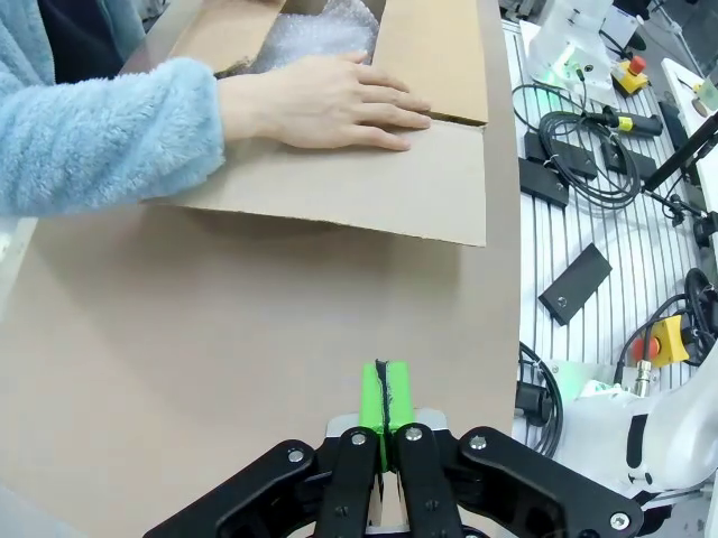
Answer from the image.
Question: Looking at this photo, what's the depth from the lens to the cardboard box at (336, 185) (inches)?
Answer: 13.0 inches

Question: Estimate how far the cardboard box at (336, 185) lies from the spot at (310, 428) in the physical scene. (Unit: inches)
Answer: 8.6 inches

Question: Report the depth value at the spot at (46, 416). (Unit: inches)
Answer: 13.0 inches

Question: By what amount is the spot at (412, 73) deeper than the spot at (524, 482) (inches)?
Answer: 12.0 inches

